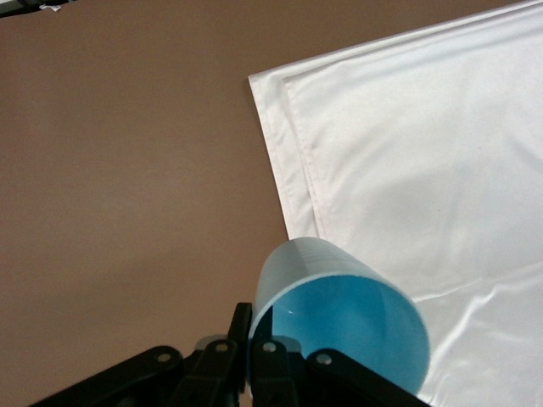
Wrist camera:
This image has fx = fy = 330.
Operator: Is distance camera to the blue cup at pixel <340, 326> smaller than 50cm? Reply YES or NO.
Robot: YES
Operator: So how much further back is the cloth at pixel <407, 170> than the point at <379, 293>, then?
Robot: 27.3cm
Operator: Compute the depth of the point at <461, 303> in camera coordinates.
Robot: 47.5cm
Operator: what depth is the point at <512, 364> at
Robot: 48.8cm
Operator: What distance separates the cloth at pixel <407, 170> from the point at <448, 275>?
Robot: 16.3cm
Operator: Give me the range from the camera to the point at <83, 145>.
Robot: 44.5cm
